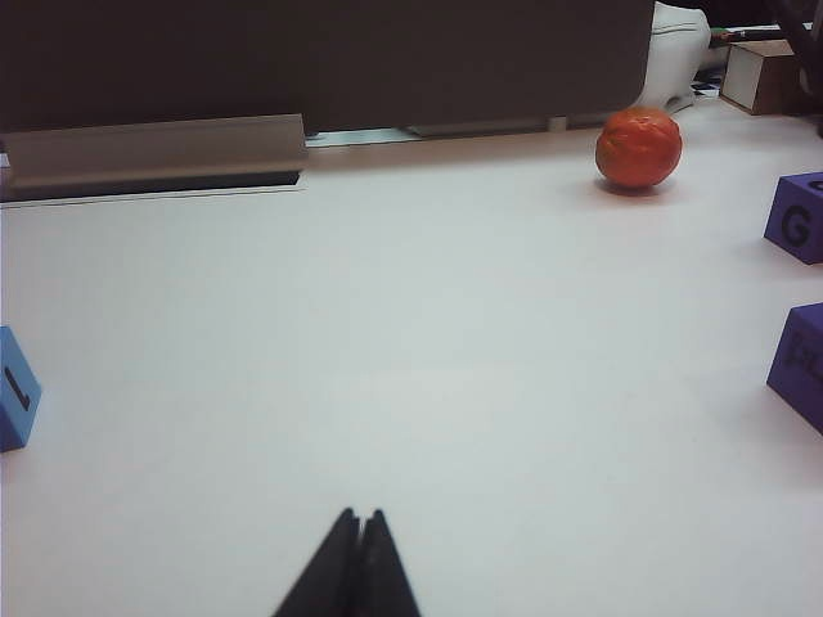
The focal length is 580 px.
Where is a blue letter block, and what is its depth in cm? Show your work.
Position in the image: (795, 219)
Edge pixels: (794, 175), (794, 255)
Span in the image = 255 − 175 = 80 px
Real span ≈ 6.0 cm
Distance from the camera = focal length × real span / span in the image = 580 × 6.0 / 80 = 43.5 cm
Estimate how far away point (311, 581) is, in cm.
8.1
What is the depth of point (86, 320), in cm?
43.3
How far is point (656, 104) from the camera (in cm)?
78.2
